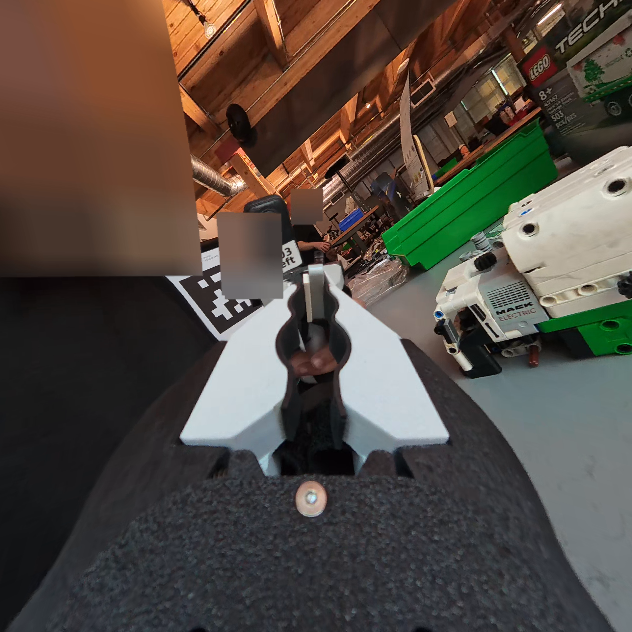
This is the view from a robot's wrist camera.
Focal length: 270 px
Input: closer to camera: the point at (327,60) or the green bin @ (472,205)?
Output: green bin @ (472,205)
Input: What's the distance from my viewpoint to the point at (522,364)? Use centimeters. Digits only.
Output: 18.0
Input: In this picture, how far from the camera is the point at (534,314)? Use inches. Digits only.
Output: 6.1
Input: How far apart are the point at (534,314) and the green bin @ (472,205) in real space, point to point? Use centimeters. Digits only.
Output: 40.9
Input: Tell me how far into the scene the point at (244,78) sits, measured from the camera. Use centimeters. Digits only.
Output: 349.6
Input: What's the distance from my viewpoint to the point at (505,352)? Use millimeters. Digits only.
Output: 193
